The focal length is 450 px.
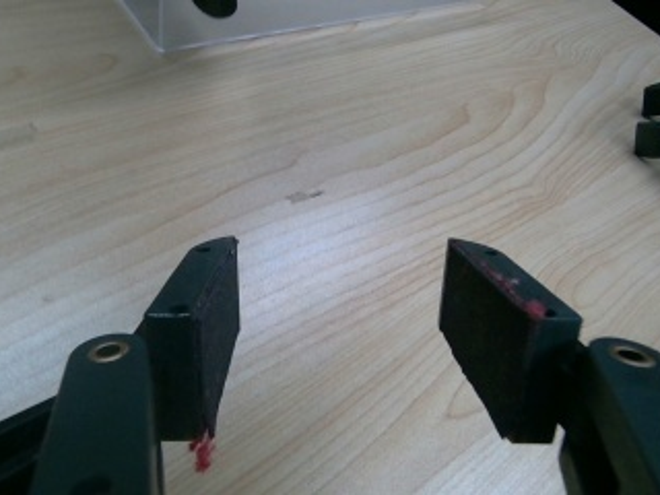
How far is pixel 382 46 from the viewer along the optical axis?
0.980 feet

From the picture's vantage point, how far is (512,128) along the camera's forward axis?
0.294 meters

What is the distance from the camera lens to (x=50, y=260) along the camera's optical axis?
154 mm

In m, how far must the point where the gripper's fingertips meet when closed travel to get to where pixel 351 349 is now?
0.069

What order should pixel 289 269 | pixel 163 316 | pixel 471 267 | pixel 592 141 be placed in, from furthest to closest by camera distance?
pixel 592 141
pixel 289 269
pixel 471 267
pixel 163 316

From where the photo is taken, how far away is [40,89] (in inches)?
7.48

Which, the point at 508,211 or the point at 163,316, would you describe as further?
the point at 508,211

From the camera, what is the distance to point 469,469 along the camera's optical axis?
0.165 m

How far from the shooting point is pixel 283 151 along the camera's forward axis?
0.715ft

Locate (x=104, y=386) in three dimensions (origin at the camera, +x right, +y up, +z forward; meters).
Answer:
(-0.031, -0.019, 0.059)

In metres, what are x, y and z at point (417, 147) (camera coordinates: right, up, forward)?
(0.048, 0.056, 0.253)

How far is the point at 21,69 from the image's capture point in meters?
0.193

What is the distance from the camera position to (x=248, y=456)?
0.470 feet

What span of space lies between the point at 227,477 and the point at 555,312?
0.112m

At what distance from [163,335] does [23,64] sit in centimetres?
19.3

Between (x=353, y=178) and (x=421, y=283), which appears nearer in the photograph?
(x=421, y=283)

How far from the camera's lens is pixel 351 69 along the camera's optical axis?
27.4 cm

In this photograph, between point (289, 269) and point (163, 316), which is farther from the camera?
point (289, 269)

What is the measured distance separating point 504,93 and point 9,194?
29.7cm

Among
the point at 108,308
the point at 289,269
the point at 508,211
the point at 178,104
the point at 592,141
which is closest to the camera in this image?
the point at 108,308

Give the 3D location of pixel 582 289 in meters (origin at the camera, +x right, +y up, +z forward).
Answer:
(0.127, -0.021, 0.235)

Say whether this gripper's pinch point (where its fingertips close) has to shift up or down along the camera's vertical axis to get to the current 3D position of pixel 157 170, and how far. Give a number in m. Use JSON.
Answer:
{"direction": "up", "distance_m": 0.041}

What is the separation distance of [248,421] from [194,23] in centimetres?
19.6

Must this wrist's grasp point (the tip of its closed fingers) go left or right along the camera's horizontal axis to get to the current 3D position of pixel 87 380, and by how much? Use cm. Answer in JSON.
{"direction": "left", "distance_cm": 3.6}

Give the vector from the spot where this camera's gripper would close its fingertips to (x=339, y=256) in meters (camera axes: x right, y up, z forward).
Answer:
(0.002, 0.003, 0.082)

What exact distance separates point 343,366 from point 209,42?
0.612ft

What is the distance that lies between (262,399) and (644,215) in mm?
264
